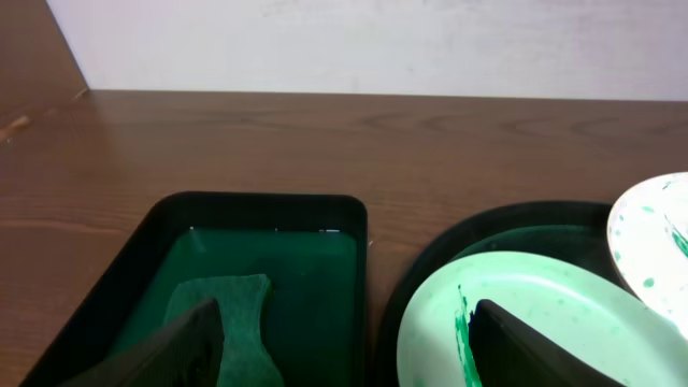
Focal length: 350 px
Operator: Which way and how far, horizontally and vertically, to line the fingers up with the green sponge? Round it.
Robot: 0.06 m to the left; 0.11 m down.
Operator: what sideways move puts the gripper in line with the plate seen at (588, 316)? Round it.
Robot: 0.17 m to the right.
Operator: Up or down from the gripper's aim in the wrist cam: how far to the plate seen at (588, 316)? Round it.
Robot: 0.12 m down.
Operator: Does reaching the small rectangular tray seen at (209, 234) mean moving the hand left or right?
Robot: Left.
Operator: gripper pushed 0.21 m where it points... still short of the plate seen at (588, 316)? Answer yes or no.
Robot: No.
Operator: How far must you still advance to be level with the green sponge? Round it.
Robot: 0.07 m.
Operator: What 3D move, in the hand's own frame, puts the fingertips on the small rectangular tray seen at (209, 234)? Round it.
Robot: 0.13 m to the left; 0.11 m down; 0.21 m forward.
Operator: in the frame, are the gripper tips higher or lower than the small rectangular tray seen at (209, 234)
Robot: Lower.
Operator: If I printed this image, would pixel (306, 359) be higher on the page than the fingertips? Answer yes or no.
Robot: No.
